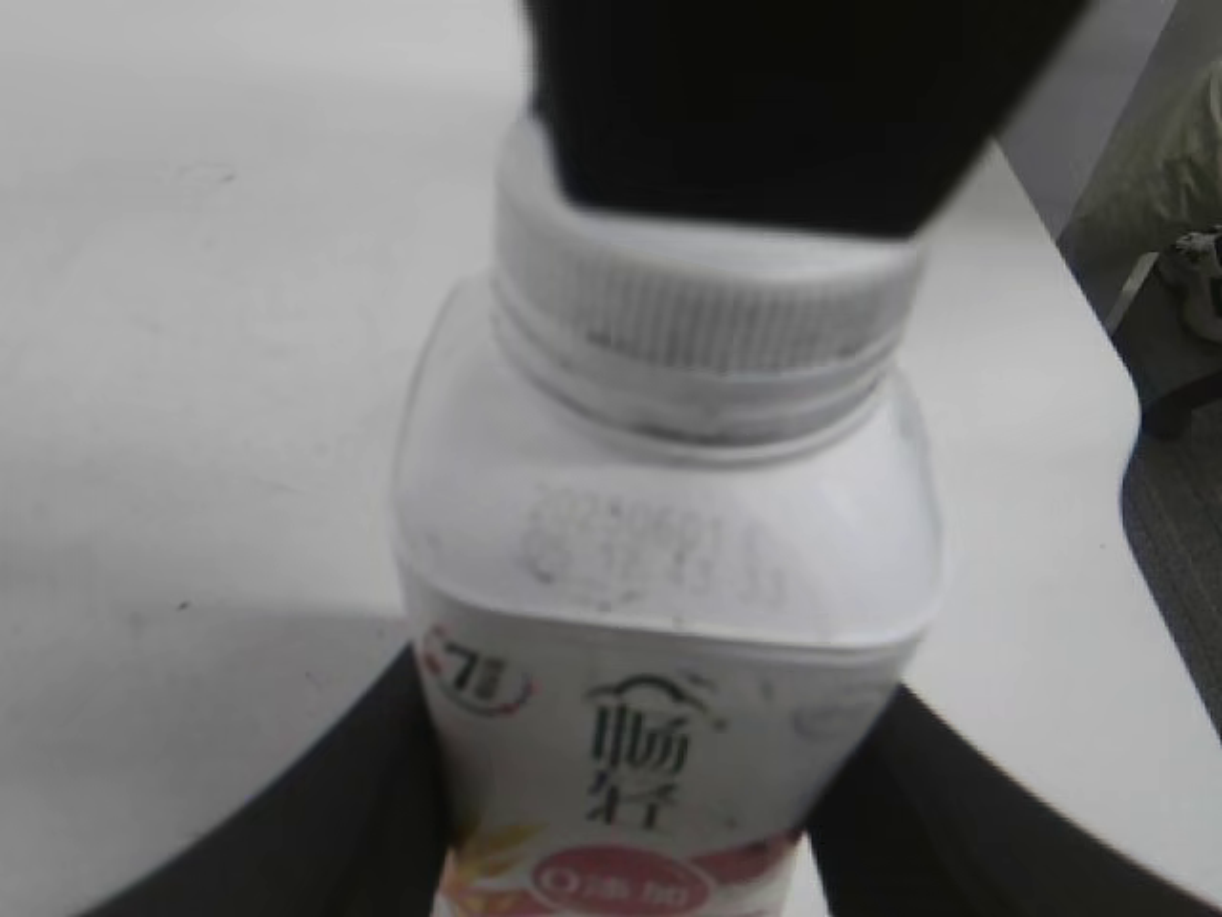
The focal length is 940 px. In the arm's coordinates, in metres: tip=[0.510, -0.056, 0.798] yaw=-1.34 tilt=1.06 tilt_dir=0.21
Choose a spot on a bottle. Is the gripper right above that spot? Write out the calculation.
Bottle: at (669, 575)
Going straight down, the gripper lands at: (632, 704)
Offset right in the picture ≈ 0.000 m
Offset up in the picture ≈ -0.008 m (as if seen from straight overhead; perspective puts the point's pixel above the landing spot)
Picture right, in the arm's axes = (cos(yaw), sin(yaw)) = (cos(-1.34), sin(-1.34)) = (0.229, -0.973)
Picture up, in the arm's axes = (-sin(yaw), cos(yaw)) = (0.973, 0.229)
Move = offset right * picture right + offset up * picture up = 0.000 * (0.229, -0.973) + (-0.008) * (0.973, 0.229) = (-0.008, -0.002) m
Goal = tip + move = (0.510, -0.056) + (-0.008, -0.002) = (0.502, -0.058) m
Distance to move = sqrt((-0.008)^2 + (-0.002)^2) = 0.008 m
Lined up (within 0.02 m)? 0.008 < 0.02, so yes
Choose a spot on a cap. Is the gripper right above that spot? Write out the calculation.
Cap: at (707, 287)
Going straight down, the gripper lands at: (632, 704)
Offset right in the picture ≈ 0.001 m
Offset up in the picture ≈ 0.004 m
Picture right, in the arm's axes = (cos(yaw), sin(yaw)) = (cos(-1.34), sin(-1.34)) = (0.229, -0.973)
Picture up, in the arm's axes = (-sin(yaw), cos(yaw)) = (0.973, 0.229)
Move = offset right * picture right + offset up * picture up = 0.001 * (0.229, -0.973) + 0.004 * (0.973, 0.229) = (0.004, 0.000) m
Goal = tip + move = (0.510, -0.056) + (0.004, 0.000) = (0.514, -0.056) m
Distance to move = sqrt(0.004^2 + 0.000^2) = 0.004 m
Lined up (within 0.02 m)? 0.004 < 0.02, so yes
